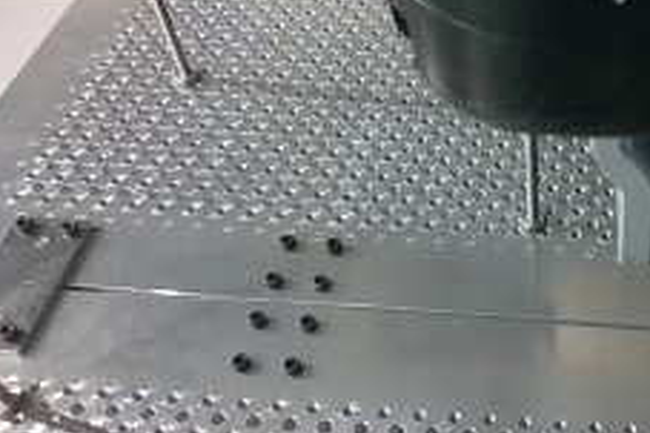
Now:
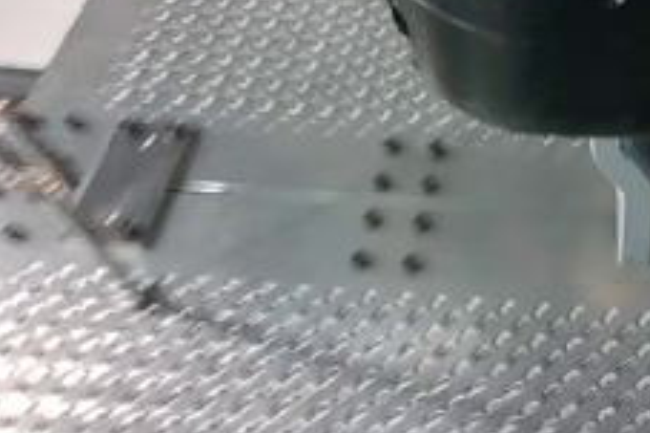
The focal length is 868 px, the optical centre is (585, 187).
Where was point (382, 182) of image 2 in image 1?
[274, 280]
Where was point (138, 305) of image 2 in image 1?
[6, 414]
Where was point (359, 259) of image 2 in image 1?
[241, 362]
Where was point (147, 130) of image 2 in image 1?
[46, 226]
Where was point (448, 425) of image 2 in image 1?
out of view
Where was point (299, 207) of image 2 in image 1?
[187, 307]
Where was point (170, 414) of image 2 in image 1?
out of view
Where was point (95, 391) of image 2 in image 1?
out of view
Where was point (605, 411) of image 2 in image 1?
out of view
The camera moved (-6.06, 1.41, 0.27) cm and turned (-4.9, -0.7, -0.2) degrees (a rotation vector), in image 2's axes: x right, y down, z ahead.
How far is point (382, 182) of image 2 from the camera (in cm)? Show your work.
In image 1: (274, 280)
Lens distortion: small
Without the rotation = (274, 280) rotated by (4.9, 0.7, 0.2) degrees = (287, 204)
Shift in x = 287 - 382 = -95 px
Pixels from centre = 287 - 585 = -298 px
Depth = (focal length · move right - pixels from centre · move ahead) / shift = (868 · (-6.06) - (-298) · 0.27) / (-95) = (-5260.08 - (-80.46)) / (-95) = -5179.62 / (-95) = 54.5 cm
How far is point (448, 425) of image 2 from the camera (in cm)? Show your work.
In image 1: out of view, so can't triangulate
Depth ≈ 46.2 cm
